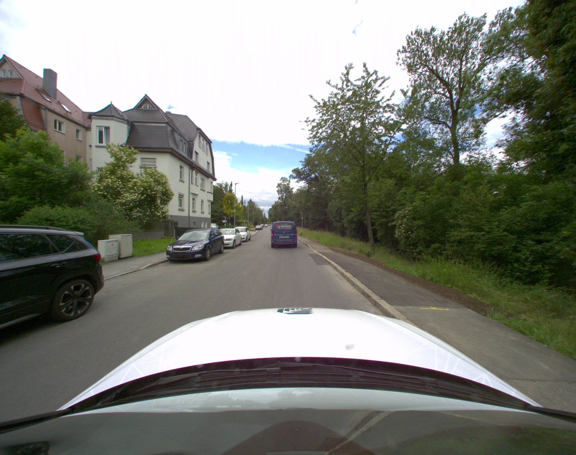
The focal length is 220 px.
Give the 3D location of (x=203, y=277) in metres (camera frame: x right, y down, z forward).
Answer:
(-2.70, 1.54, 6.59)

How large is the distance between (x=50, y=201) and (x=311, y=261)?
12.8m

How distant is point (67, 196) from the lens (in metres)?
12.5

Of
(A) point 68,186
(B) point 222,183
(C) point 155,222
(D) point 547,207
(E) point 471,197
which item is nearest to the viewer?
(D) point 547,207

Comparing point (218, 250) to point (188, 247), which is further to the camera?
point (218, 250)

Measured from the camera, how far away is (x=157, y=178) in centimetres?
1778

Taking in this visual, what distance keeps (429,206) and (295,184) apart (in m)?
35.6

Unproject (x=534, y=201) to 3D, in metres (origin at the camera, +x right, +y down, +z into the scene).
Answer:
(8.00, -0.81, 7.11)

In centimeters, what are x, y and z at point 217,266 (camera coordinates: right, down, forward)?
(-290, 153, 837)

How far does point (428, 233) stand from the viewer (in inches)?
607

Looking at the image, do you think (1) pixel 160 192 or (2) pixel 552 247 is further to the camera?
(1) pixel 160 192

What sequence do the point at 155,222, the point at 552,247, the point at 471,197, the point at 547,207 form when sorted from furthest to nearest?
the point at 155,222 → the point at 471,197 → the point at 547,207 → the point at 552,247

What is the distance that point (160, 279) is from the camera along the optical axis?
6224mm

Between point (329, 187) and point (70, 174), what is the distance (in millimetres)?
33966

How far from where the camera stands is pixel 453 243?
12982 millimetres

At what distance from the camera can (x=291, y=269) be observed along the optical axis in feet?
24.5

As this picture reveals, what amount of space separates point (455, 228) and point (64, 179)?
22.5 metres

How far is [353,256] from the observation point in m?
10.8

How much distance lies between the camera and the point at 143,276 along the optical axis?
6.63 meters

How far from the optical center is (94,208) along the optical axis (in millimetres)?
11086

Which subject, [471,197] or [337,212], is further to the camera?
[337,212]

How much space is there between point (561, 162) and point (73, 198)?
19.9 meters

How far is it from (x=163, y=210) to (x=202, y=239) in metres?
10.0
